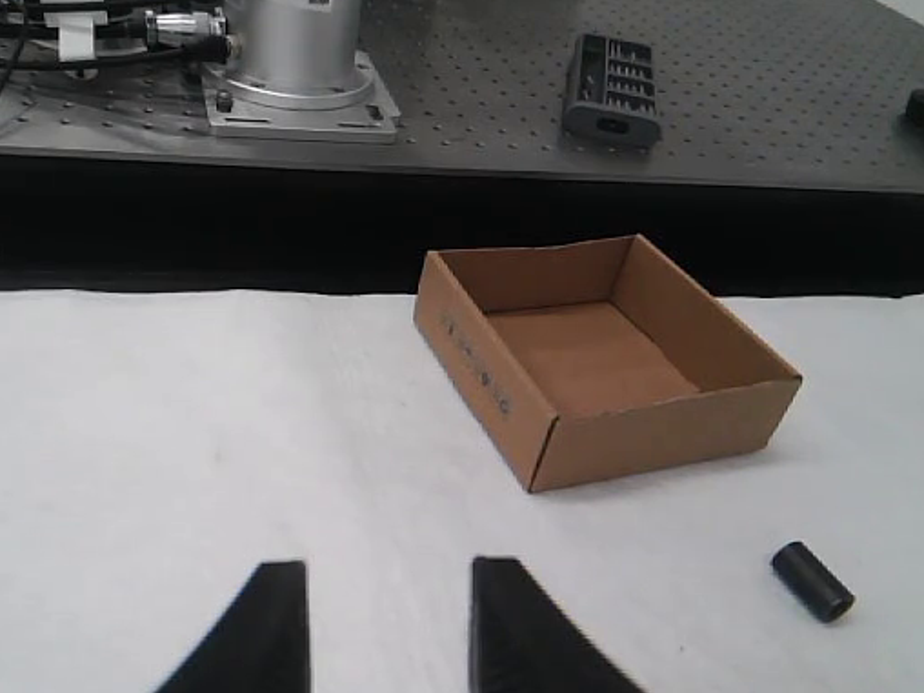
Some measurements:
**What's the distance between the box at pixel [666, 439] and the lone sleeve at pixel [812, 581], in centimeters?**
approximately 9.0 cm

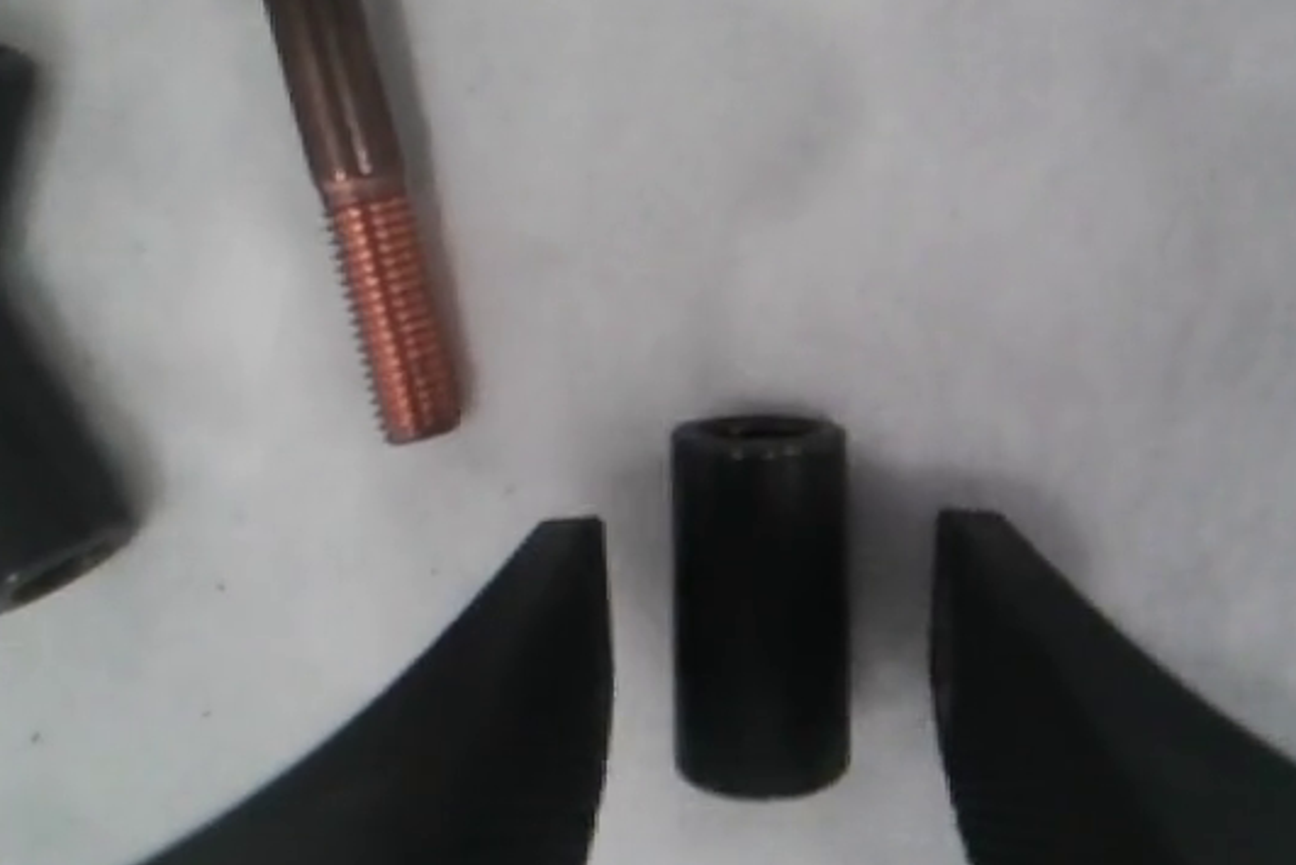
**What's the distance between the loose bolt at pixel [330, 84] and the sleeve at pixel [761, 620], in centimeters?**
approximately 7.1 cm

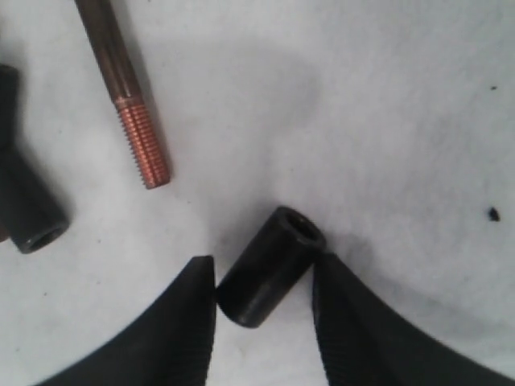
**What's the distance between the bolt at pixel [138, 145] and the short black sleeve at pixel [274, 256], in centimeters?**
approximately 5.4 cm

